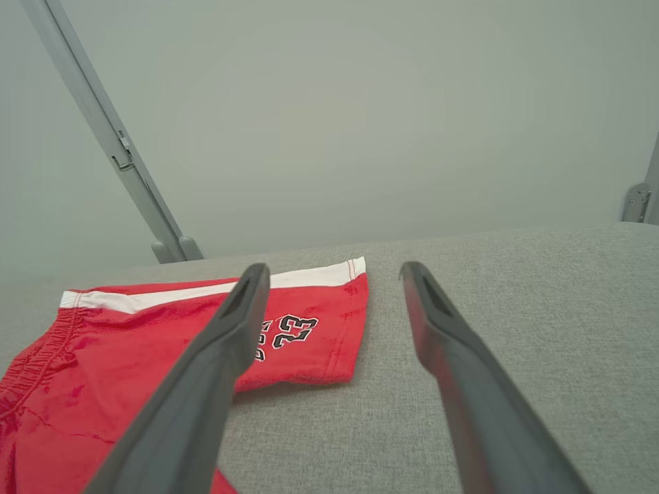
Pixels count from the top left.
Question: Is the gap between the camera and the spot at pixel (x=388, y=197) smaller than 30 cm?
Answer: No.

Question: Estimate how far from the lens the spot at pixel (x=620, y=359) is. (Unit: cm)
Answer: It's 19.9 cm away.

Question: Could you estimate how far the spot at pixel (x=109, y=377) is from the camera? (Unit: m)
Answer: Roughly 0.245 m from the viewpoint.

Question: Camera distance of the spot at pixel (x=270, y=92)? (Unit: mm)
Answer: Maybe 551 mm.

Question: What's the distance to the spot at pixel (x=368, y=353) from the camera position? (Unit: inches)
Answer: 9.3 in or so.

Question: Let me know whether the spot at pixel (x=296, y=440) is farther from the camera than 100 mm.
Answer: Yes.

